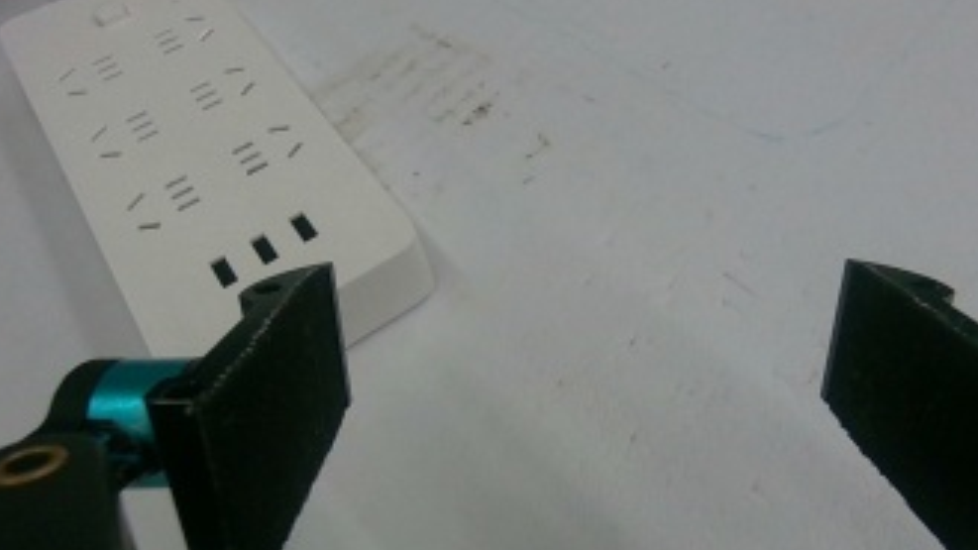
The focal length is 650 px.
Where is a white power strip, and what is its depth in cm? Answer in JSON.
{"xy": [230, 194], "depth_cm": 21.5}
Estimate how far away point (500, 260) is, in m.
0.233
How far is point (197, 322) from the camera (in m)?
0.190
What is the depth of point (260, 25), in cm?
31.1
